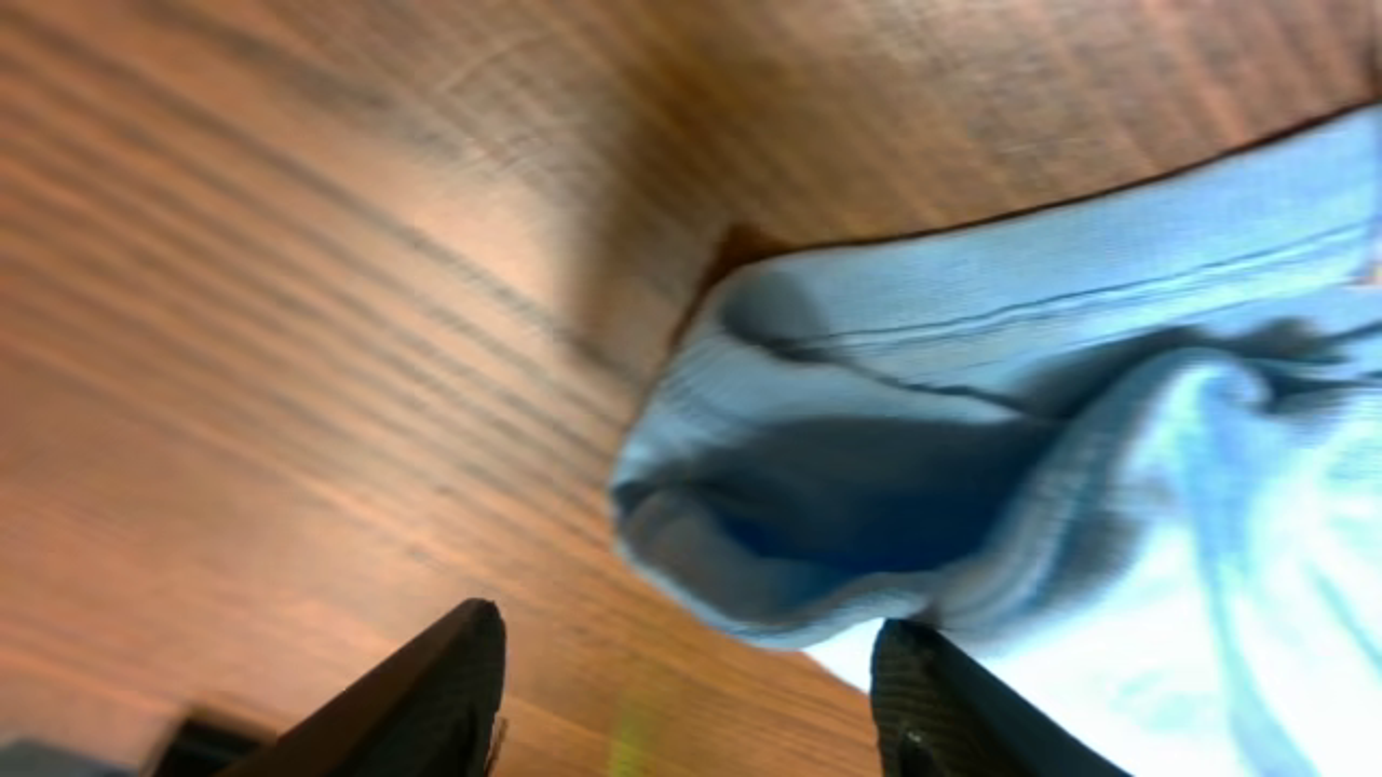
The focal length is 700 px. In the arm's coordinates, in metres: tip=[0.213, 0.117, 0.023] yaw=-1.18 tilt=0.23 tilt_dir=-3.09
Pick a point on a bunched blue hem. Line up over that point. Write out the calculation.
Bunched blue hem: pixel (864, 475)
Going straight down, the gripper lands at: (701, 495)
Error right in the image ≈ 0.026 m
Error up in the image ≈ 0.005 m
Image right, in the arm's axes = (cos(yaw), sin(yaw)) = (cos(-1.18), sin(-1.18)) = (0.381, -0.925)
Image up, in the arm's axes = (-sin(yaw), cos(yaw)) = (0.925, 0.381)
Move = error right × image right + error up × image up = 0.026 × (0.381, -0.925) + 0.005 × (0.925, 0.381) = (0.015, -0.022) m
Target = tip + move = (0.213, 0.117) + (0.015, -0.022) = (0.228, 0.095) m
Distance to move = √(0.015² + (-0.022)²) = 0.027 m
Already lined up (within 0.02 m)? 0.027 ≥ 0.02, so no
